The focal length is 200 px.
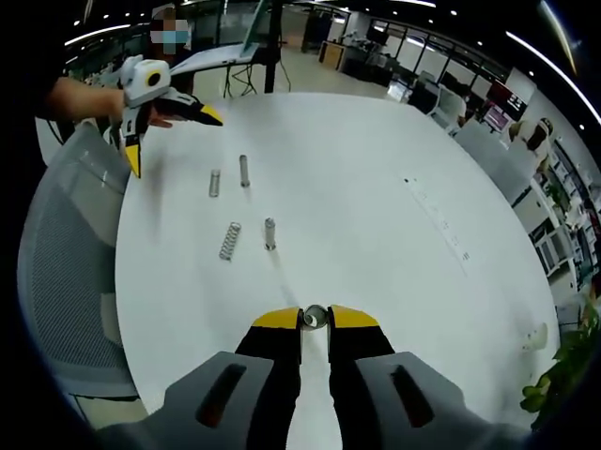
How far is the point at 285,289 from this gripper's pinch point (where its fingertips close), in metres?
0.113

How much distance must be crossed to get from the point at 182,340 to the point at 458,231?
0.525m

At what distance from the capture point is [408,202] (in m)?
0.365

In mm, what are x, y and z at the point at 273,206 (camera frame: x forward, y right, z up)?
(300, -52, 23)

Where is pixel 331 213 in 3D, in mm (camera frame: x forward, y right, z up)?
(312, 36, 14)

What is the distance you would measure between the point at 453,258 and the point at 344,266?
0.232 meters

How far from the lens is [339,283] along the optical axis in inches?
9.76

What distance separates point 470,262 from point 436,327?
18.1 centimetres

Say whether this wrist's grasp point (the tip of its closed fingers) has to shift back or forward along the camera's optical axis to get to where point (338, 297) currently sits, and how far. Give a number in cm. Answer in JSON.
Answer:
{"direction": "forward", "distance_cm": 11.1}

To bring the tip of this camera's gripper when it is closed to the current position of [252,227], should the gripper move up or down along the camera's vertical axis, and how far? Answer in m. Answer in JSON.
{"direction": "up", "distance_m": 0.054}

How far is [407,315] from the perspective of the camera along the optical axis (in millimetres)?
232

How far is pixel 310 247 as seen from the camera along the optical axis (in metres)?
0.271

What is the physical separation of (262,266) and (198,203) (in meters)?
0.147

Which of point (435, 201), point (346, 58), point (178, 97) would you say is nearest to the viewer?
point (178, 97)

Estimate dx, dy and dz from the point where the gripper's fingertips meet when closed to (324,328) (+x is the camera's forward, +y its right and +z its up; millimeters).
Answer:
(86, 15, -64)

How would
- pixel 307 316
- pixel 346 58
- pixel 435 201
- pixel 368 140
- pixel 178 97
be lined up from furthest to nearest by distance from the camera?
pixel 346 58, pixel 368 140, pixel 435 201, pixel 178 97, pixel 307 316

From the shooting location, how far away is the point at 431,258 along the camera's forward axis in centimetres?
29.4

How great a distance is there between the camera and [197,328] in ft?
0.597

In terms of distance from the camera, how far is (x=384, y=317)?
8.97 inches

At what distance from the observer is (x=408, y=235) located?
314mm

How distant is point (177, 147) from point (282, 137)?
0.787 feet

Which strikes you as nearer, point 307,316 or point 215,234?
point 307,316

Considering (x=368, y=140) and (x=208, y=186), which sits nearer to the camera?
(x=208, y=186)

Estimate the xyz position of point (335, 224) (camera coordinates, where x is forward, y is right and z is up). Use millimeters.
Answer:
(301, 42, -4)

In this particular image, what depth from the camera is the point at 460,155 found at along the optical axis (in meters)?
0.622

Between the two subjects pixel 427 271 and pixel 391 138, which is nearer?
pixel 427 271

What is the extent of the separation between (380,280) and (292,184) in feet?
0.687
